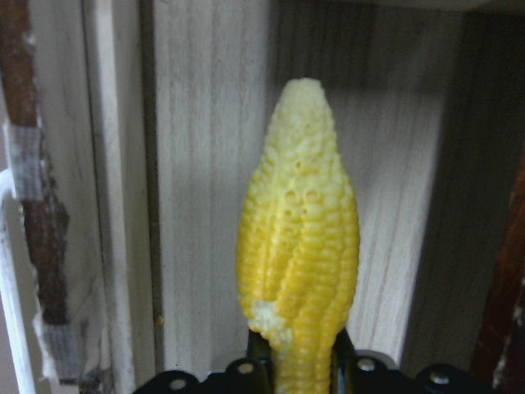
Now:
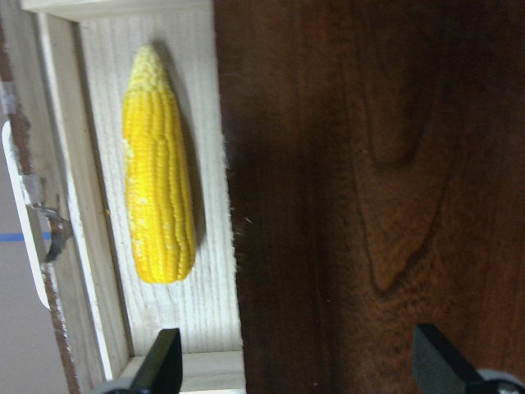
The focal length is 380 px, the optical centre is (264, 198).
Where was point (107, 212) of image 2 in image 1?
[160, 320]
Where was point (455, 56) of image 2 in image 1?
out of view
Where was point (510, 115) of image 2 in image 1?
out of view
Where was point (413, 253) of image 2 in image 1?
out of view
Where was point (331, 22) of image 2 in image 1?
out of view
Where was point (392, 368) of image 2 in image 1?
out of view
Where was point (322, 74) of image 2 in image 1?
out of view
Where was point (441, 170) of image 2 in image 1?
out of view
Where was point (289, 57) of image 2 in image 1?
out of view
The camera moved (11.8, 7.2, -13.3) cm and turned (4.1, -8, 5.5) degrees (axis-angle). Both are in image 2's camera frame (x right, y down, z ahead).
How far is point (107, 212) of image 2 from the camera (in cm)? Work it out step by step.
Match in image 1: (160, 320)
Lens distortion: small
Without the rotation = (160, 320) rotated by (-4.1, 8, -5.5) degrees = (227, 354)
Disparity in y = 354 - 212 = 142 px
Pixels from centre = 354 - 198 = 156 px
Depth = (focal length * move down - pixels from centre * move ahead) / disparity = (380 * 7.2 - 156 * (-13.3)) / 142 = (2736 - (-2074.8)) / 142 = 4810.8 / 142 = 33.9 cm
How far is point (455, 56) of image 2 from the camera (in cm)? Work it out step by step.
Match in image 1: out of view, so can't triangulate
Depth ≈ 21.9 cm
